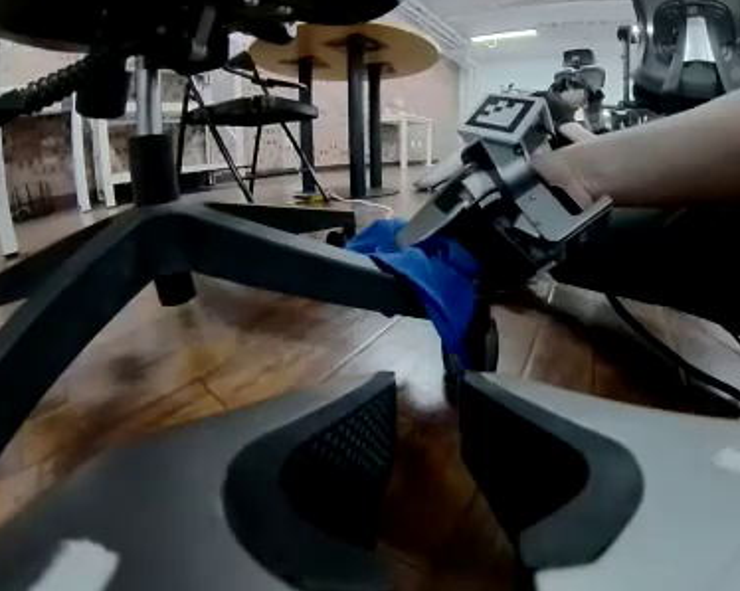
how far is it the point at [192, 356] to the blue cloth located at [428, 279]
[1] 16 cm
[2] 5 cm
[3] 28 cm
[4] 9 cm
[3] 28 cm
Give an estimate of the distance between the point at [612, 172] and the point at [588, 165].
2 cm
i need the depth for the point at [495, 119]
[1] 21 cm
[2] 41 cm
[1] 21 cm
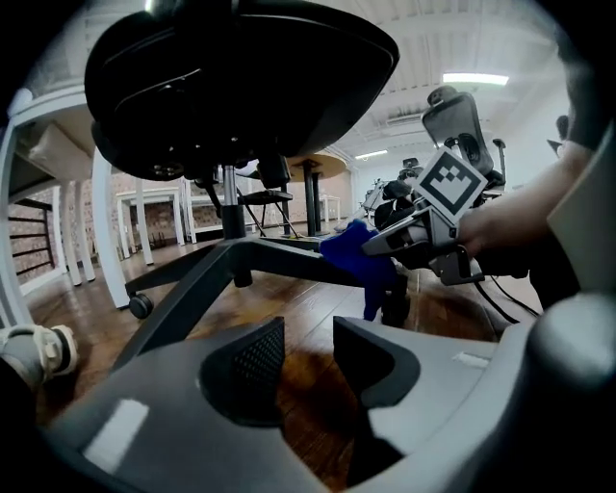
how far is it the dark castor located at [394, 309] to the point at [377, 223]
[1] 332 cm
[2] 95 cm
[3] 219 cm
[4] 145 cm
[4] 145 cm
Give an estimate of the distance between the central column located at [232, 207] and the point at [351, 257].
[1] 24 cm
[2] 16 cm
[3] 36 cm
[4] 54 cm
[1] 24 cm
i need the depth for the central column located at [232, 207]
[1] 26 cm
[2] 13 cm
[1] 26 cm
